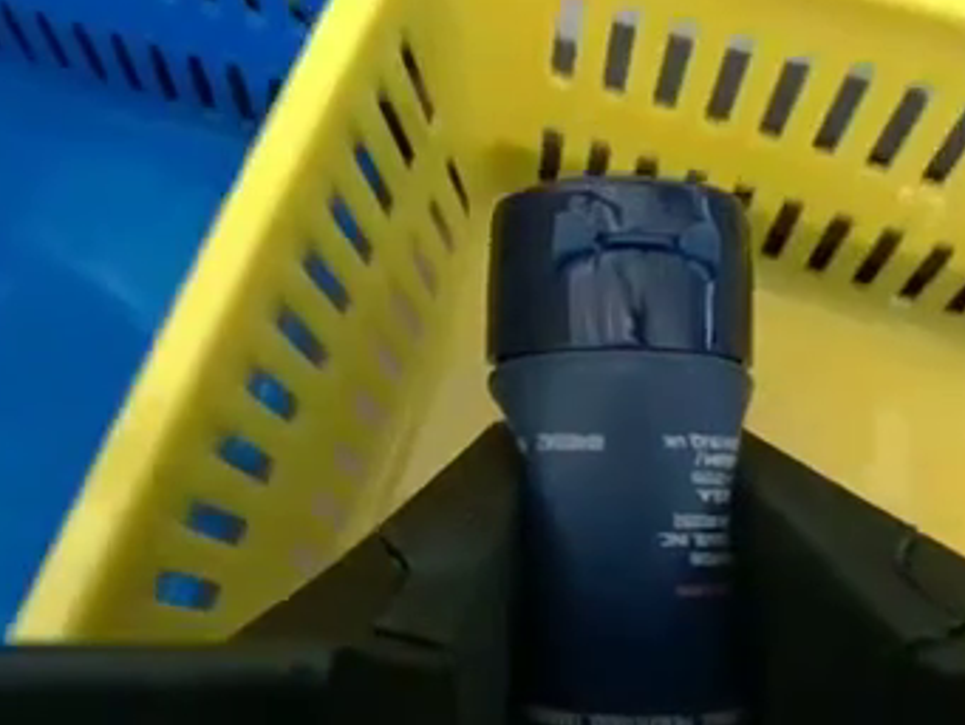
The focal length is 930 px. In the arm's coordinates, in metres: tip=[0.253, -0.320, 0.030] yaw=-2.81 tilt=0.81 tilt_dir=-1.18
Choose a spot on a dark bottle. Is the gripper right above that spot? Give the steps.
Dark bottle: pixel (621, 465)
Spot straight below the gripper: (611, 459)
Offset right in the image ≈ 0.000 m
Offset up in the image ≈ -0.006 m
Image right, in the arm's axes = (cos(yaw), sin(yaw)) = (cos(-2.81), sin(-2.81)) = (-0.946, -0.326)
Image up, in the arm's axes = (-sin(yaw), cos(yaw)) = (0.326, -0.946)
Move = offset right · image right + offset up · image up = 0.000 · (-0.946, -0.326) + (-0.006) · (0.326, -0.946) = (-0.002, 0.006) m
Goal = tip + move = (0.253, -0.320) + (-0.002, 0.006) = (0.251, -0.314) m
Length of the move = √((-0.002)² + 0.006²) = 0.006 m
Lined up (within 0.02 m)? 0.006 < 0.02, so yes
